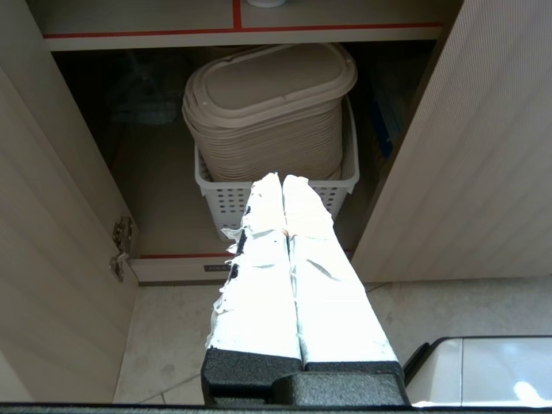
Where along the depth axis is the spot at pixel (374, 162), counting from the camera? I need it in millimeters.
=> About 731 mm.
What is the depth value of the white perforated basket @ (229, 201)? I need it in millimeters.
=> About 623 mm.
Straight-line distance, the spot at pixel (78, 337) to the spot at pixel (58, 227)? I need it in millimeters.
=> About 162 mm.
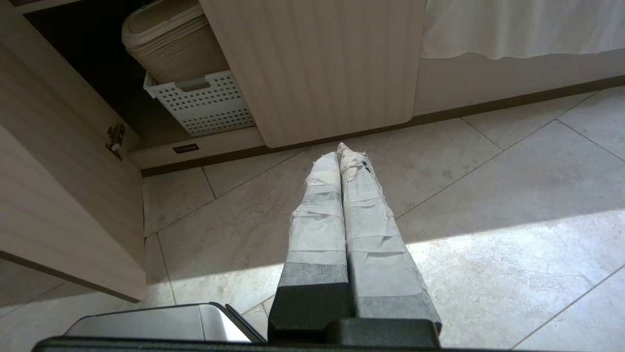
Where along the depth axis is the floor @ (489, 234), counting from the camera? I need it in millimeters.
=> About 711 mm.
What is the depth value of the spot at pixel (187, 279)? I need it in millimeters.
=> About 782 mm.
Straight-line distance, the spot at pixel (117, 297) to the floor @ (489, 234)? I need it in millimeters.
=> About 899 mm.
